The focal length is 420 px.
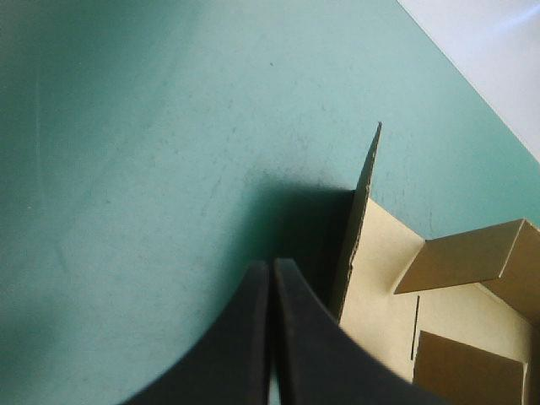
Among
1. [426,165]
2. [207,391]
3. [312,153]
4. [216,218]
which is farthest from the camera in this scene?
[426,165]

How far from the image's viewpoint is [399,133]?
0.465 metres

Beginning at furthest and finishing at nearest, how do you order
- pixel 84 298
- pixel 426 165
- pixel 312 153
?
pixel 426 165 > pixel 312 153 > pixel 84 298

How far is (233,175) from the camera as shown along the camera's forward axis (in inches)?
12.31

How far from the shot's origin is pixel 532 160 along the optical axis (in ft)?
2.193

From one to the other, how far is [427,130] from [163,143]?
34.3 centimetres

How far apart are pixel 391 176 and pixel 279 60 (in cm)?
16.8

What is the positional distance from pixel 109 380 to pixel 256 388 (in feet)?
0.662

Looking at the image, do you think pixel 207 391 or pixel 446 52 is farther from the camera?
pixel 446 52

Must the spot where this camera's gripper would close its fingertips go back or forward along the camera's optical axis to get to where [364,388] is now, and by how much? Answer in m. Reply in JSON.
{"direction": "back", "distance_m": 0.059}

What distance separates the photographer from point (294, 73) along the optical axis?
0.383m

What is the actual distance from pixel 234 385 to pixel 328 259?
29.4 cm

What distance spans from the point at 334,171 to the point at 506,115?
42.7 centimetres

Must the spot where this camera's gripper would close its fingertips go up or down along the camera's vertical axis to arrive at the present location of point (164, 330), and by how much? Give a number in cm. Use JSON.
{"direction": "down", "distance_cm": 5.8}

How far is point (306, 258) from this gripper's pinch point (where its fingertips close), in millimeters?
219

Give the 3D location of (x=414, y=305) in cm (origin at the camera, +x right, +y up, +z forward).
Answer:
(13.8, -11.6, 39.1)

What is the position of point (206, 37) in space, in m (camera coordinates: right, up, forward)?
(-0.047, 0.114, 0.330)

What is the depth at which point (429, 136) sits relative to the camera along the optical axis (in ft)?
1.643

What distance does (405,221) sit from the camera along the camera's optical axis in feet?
1.404

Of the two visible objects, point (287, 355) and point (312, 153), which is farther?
point (312, 153)

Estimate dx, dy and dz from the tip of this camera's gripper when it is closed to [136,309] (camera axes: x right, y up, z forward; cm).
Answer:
(-7.8, -4.3, 12.6)

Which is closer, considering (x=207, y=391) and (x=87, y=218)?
(x=207, y=391)

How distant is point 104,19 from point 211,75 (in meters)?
0.082

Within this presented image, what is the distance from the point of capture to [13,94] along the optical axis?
235mm

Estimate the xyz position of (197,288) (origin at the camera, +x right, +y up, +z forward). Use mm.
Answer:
(-45, -69, 272)

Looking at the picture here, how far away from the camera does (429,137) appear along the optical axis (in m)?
0.502

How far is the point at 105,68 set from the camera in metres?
0.272
